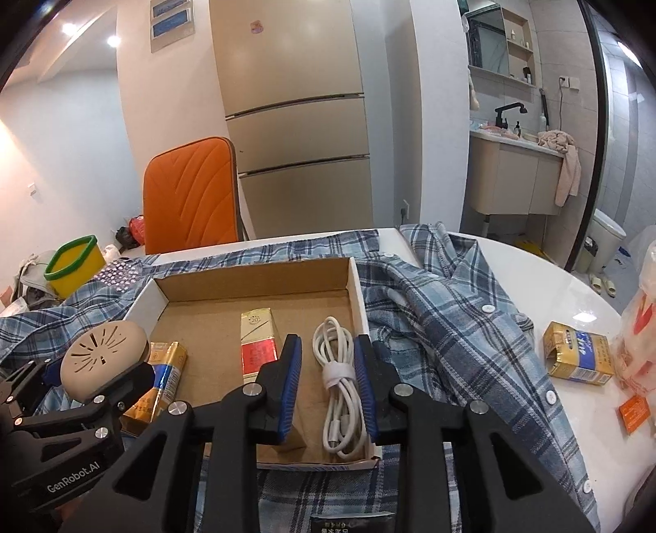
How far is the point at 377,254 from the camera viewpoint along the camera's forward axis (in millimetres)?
313

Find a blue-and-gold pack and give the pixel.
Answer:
[578,353]

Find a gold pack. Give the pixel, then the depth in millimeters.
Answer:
[162, 377], 169 millimeters

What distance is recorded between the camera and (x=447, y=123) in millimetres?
842

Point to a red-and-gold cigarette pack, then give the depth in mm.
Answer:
[258,345], 152 mm

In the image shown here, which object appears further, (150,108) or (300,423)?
(150,108)

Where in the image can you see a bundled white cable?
(338, 381)

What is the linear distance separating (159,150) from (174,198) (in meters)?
1.246

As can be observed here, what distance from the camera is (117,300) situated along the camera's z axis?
11.19 inches

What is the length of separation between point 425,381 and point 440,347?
30 mm

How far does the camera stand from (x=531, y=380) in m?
0.133

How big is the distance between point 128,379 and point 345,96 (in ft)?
3.185

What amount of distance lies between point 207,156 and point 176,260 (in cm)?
19.1

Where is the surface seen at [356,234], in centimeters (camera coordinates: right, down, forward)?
(4.1, -6.1, 35.7)

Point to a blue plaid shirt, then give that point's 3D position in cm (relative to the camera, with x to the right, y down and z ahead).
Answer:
(451, 328), at (9.2, 3.9, 16.9)

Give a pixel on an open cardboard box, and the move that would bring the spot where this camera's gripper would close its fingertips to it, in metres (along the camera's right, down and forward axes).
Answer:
[254,287], offset (-0.080, -0.025, 0.134)

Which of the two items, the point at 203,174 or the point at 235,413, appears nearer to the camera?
the point at 235,413

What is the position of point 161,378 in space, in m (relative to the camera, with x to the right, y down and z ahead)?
(-0.142, 0.087, 0.168)

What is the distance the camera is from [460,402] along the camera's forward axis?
5.53 inches

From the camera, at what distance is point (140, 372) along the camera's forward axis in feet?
0.363

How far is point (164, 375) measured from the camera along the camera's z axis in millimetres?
171

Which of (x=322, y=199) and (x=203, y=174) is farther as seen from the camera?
(x=322, y=199)

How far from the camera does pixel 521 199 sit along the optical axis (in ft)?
3.396
